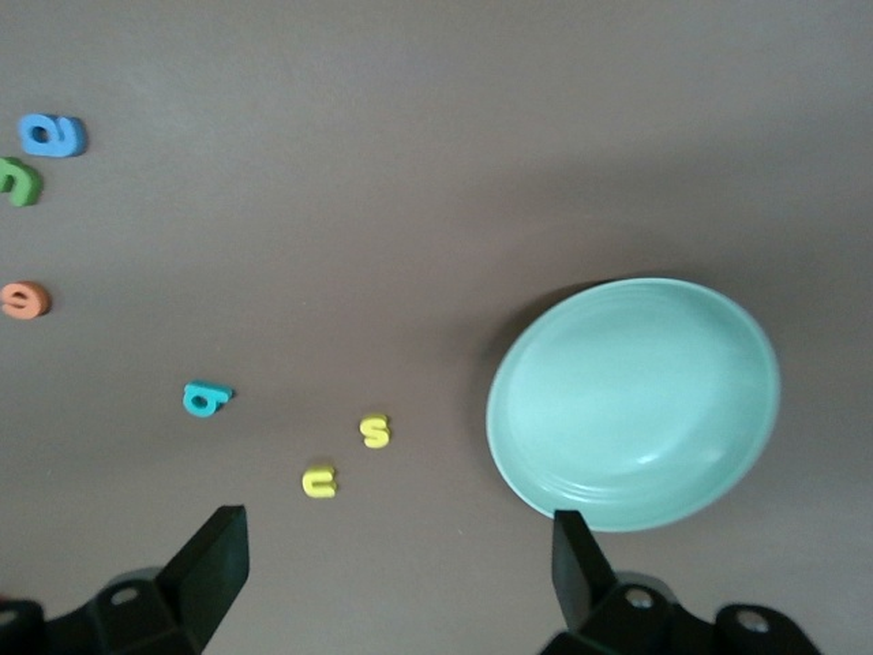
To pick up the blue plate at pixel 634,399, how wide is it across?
0.199 m.
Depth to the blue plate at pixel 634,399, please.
0.383 m.
